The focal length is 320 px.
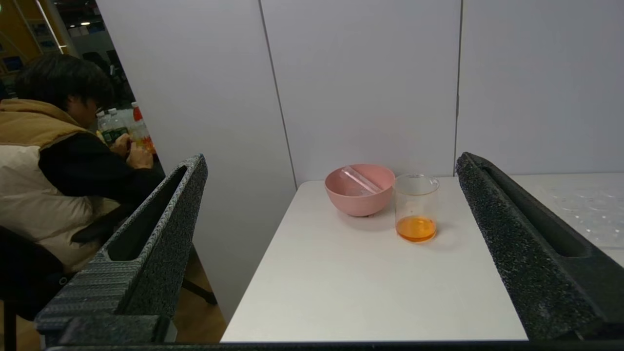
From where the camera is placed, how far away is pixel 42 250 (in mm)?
865

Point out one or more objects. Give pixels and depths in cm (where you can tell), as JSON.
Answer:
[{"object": "clear empty tube", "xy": [361, 179]}, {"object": "seated person", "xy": [58, 160], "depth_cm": 84.6}]

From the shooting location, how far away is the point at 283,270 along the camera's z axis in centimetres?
57.1

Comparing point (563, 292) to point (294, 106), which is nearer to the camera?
point (563, 292)

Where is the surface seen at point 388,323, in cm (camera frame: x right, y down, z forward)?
(11.2, 21.2, 44.0)

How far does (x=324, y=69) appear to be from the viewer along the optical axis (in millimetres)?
700

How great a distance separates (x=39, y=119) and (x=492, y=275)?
1163mm

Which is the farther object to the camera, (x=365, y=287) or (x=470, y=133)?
(x=470, y=133)

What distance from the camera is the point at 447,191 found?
692 mm

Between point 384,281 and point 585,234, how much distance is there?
1.129 ft

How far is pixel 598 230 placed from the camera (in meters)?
0.520

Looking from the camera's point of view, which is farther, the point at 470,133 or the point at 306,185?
the point at 306,185

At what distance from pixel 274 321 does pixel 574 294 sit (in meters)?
0.471

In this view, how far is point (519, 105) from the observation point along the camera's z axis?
2.128 ft

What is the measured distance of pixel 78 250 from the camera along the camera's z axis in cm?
91.2

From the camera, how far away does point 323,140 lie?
2.587 ft

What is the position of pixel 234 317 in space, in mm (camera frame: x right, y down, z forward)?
(-117, 228, 494)

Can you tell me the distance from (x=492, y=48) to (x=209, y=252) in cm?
100.2
